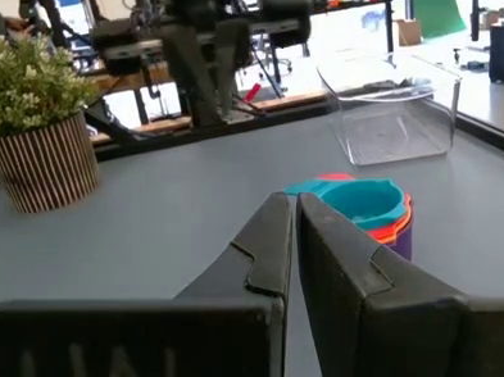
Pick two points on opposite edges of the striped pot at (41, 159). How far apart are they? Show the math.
Real size ≈ 11.6 cm
Edge pixels: (34, 129), (54, 208)
Size in the image = √((54 − 34)² + (208 − 129)²) = 81 px
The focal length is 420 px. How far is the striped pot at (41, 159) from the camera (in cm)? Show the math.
Distance = focal length × real size / size in the image = 420 × 11.6 / 81 = 60.1 cm
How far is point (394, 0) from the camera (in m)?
4.270
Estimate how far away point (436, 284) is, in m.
0.064
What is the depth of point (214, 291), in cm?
6.0
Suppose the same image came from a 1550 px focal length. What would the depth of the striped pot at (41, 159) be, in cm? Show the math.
Distance = focal length × real size / size in the image = 1550 × 11.6 / 81 = 222.0 cm
